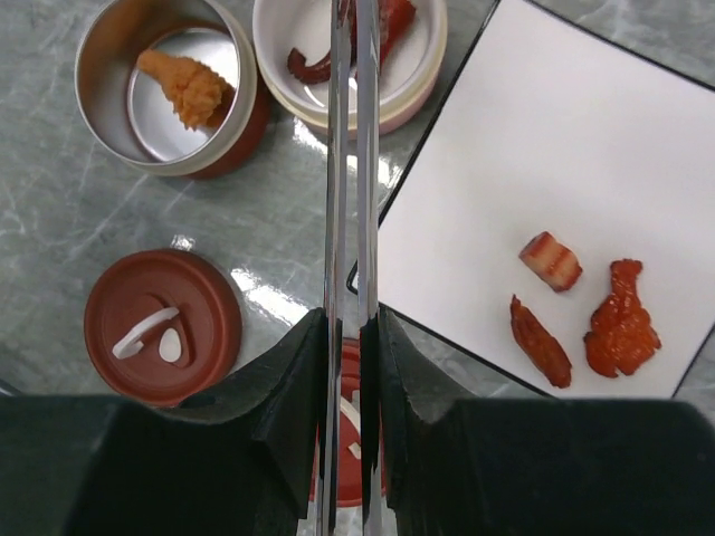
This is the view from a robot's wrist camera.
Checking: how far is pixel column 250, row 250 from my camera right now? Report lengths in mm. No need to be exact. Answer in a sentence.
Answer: The distance between the lens and pixel column 250, row 250 is 320 mm.
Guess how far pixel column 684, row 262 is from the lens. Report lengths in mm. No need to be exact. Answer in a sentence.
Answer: The depth at pixel column 684, row 262 is 271 mm.
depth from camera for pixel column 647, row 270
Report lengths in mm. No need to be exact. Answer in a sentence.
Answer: The camera is separated from pixel column 647, row 270 by 275 mm.
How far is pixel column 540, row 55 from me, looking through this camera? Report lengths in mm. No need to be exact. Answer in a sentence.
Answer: The range from the camera to pixel column 540, row 55 is 273 mm.
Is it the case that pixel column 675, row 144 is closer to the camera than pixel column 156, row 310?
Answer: yes
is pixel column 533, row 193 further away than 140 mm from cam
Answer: yes
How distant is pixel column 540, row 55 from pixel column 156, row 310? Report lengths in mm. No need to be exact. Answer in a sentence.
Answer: The actual distance between pixel column 156, row 310 and pixel column 540, row 55 is close to 308 mm.
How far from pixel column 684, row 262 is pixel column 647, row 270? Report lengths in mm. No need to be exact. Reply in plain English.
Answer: Straight-line distance, pixel column 647, row 270 to pixel column 684, row 262: 22 mm.
